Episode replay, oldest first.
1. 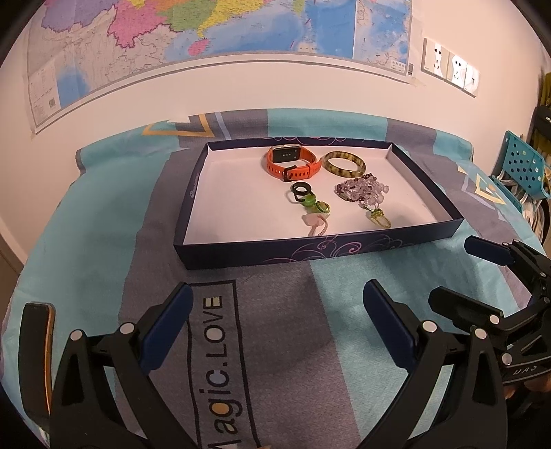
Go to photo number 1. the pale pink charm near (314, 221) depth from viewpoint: 20.6 cm
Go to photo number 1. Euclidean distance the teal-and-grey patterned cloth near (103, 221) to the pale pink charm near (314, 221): 25.6 cm
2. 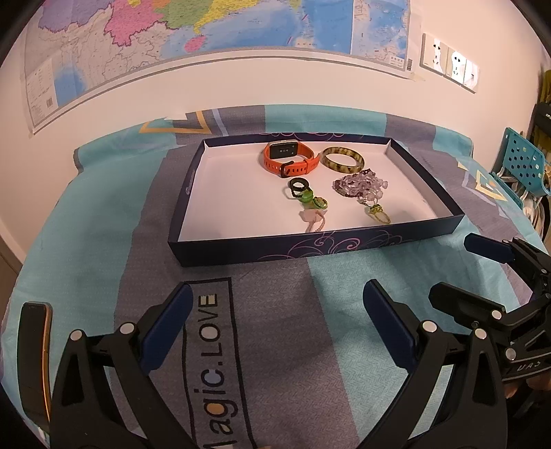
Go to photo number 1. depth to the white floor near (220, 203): 22.4 cm
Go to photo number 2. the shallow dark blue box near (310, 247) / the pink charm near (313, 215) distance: 4.6 cm
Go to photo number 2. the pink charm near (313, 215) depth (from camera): 20.0 cm
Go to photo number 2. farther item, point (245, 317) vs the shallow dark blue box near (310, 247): the shallow dark blue box near (310, 247)
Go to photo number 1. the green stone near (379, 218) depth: 21.1 cm
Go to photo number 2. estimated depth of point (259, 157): 28.3 cm
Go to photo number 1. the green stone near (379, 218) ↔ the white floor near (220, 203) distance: 17.4 cm
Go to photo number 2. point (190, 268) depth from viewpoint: 16.2 cm
